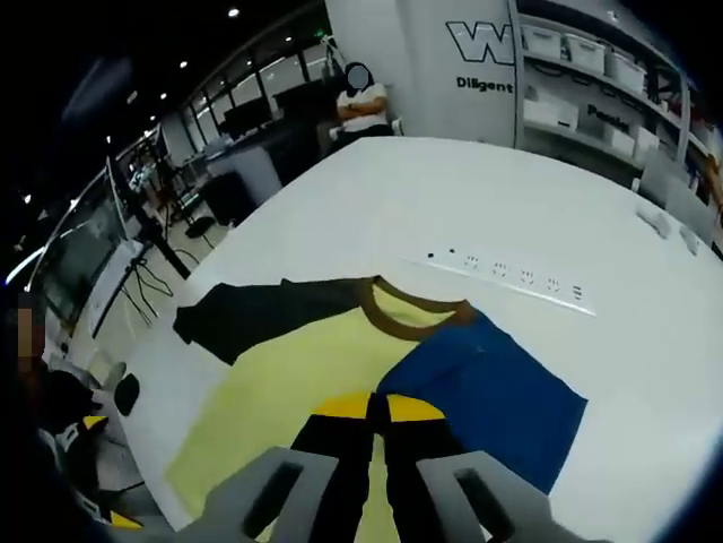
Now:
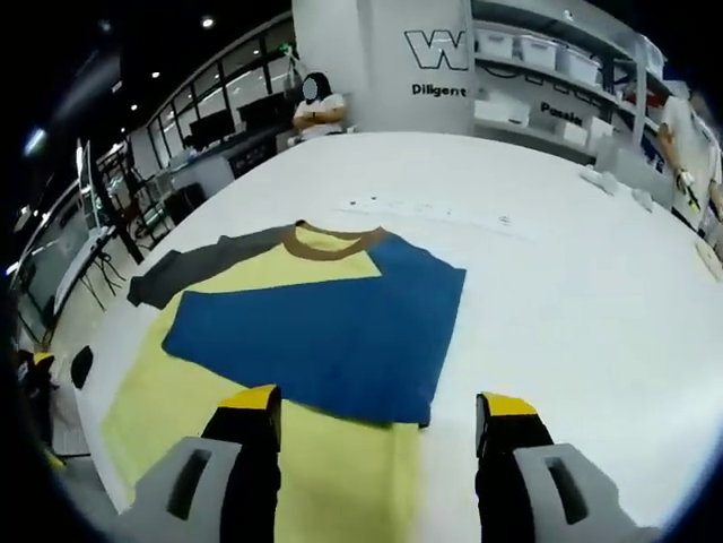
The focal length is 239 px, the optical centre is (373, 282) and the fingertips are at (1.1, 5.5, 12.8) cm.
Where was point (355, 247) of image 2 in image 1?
[442, 325]
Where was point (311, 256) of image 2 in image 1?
[395, 332]
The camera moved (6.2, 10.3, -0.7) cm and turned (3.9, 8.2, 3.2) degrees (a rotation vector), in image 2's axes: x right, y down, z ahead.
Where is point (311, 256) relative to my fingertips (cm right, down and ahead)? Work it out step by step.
In image 1: (395, 332)
Lens distortion: small
Corrected for the turn = (395, 332) rotated by (-3.9, -8.2, -3.2) degrees = (364, 349)
Shift in y = 349 - 256 = 93 px
Pixels from centre = 349 - 282 = 67 px
Depth = (focal length * move down - pixels from centre * move ahead) / shift = (239 * 10.3 - 67 * (-0.7)) / 93 = (2461.7 - (-46.9)) / 93 = 2508.6 / 93 = 27.0 cm
Right of the camera: about -7.2 cm
Down from the camera: about -3.1 cm
From the fingertips = (right, down, depth) - fingertips = (-7.2, -3.1, 27.0) - (1.1, 5.5, 12.8) = (-8.3, -8.6, 14.2) cm
Would closing now pinch that exact spot? no
